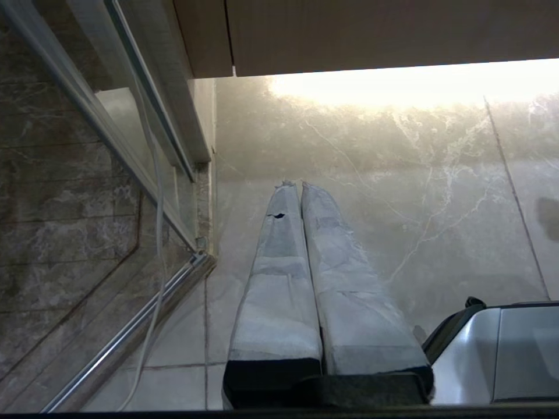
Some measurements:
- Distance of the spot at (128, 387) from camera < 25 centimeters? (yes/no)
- no
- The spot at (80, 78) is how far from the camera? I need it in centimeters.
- approx. 25.1 centimeters
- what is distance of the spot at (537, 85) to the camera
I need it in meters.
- approx. 0.824 meters
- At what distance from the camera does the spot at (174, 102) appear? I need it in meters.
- approx. 0.514 meters
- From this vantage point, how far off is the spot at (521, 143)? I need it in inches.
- approx. 30.3 inches
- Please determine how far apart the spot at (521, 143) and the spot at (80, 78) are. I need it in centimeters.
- approx. 80.8 centimeters
